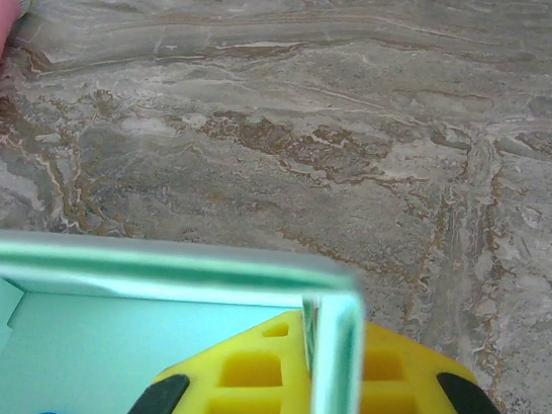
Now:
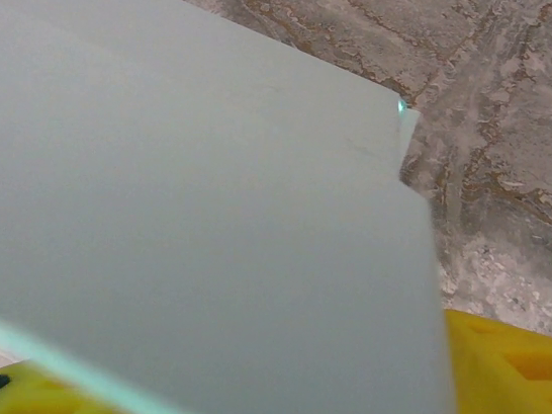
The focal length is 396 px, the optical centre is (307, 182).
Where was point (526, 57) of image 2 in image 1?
[495, 246]
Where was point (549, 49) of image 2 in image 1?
[515, 228]
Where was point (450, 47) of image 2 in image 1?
[416, 261]
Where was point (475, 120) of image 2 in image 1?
[470, 351]
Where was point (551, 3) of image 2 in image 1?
[498, 172]
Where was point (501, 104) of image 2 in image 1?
[491, 318]
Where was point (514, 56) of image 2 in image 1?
[483, 249]
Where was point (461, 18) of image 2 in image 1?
[417, 221]
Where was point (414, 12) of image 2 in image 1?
[367, 231]
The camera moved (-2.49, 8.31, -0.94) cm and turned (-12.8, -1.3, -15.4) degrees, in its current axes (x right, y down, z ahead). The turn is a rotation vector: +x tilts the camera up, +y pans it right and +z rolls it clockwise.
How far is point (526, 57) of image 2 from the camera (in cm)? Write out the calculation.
In image 1: (495, 246)
Lens distortion: small
With the camera's turn undone = (495, 246) rotated by (12.8, 1.3, 15.4) degrees = (489, 206)
Disparity in y = 206 - 57 = 149 px
Pixels from centre = 206 - 182 = 24 px
Depth = (focal length * move down - pixels from centre * move ahead) / disparity = (396 * 8.31 - 24 * (-0.94)) / 149 = (3290.76 - (-22.56)) / 149 = 3313.32 / 149 = 22.2 cm
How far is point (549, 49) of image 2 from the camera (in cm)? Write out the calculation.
In image 1: (515, 228)
Lens distortion: small
With the camera's turn undone = (515, 228) rotated by (12.8, 1.3, 15.4) degrees = (515, 195)
Disparity in y = 195 - 49 = 146 px
Pixels from centre = 195 - 182 = 13 px
Depth = (focal length * move down - pixels from centre * move ahead) / disparity = (396 * 8.31 - 13 * (-0.94)) / 146 = (3290.76 - (-12.22)) / 146 = 3302.98 / 146 = 22.6 cm
